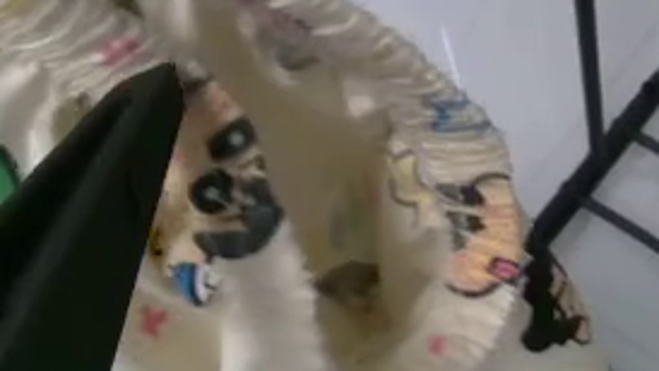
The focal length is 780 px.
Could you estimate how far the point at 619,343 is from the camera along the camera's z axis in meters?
1.078

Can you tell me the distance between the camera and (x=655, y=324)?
1.069 metres

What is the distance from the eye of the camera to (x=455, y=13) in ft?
4.674

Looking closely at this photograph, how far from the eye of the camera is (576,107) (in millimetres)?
1260

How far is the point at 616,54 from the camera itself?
4.177 ft

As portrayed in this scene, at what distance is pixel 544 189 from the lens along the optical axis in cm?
121.7

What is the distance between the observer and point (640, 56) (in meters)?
1.255

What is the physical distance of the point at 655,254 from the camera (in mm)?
1109

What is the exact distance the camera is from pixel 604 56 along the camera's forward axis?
4.197 ft
